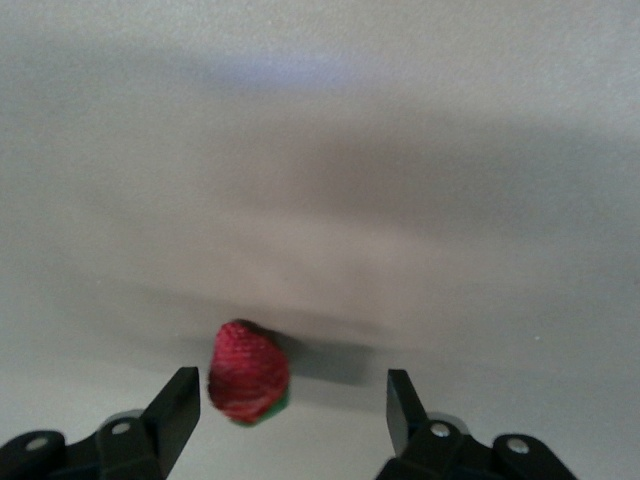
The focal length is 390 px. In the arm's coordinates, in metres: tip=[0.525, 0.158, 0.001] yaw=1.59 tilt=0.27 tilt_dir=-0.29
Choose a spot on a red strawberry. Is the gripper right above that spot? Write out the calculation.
Red strawberry: pixel (250, 367)
Going straight down, the gripper lands at: (298, 374)
Offset right in the picture ≈ -0.014 m
Offset up in the picture ≈ 0.021 m
Picture right, in the arm's axes = (cos(yaw), sin(yaw)) = (cos(1.59), sin(1.59)) = (-0.019, 1.000)
Picture up, in the arm's axes = (-sin(yaw), cos(yaw)) = (-1.000, -0.019)
Move = offset right × picture right + offset up × picture up = -0.014 × (-0.019, 1.000) + 0.021 × (-1.000, -0.019) = (-0.021, -0.014) m
New position = tip + move = (0.525, 0.158) + (-0.021, -0.014) = (0.504, 0.144) m
Distance to move = √((-0.021)² + (-0.014)²) = 0.025 m
Lined up (within 0.02 m)? 0.025 ≥ 0.02, so no
